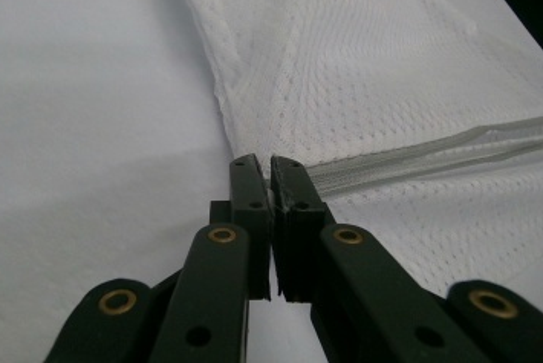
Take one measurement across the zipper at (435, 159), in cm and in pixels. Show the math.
Actual size ≈ 2.0 cm
Edge pixels: (431, 142), (438, 171)
Apparent size = √((438 - 431)² + (171 - 142)²) = 30 px
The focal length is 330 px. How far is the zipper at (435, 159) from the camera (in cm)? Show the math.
Depth = focal length × actual size / apparent size = 330 × 2.0 / 30 = 22.0 cm
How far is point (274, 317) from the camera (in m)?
0.127
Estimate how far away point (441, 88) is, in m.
0.267
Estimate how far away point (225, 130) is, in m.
0.155
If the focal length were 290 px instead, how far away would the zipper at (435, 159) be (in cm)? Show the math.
Depth = focal length × actual size / apparent size = 290 × 2.0 / 30 = 19.3 cm
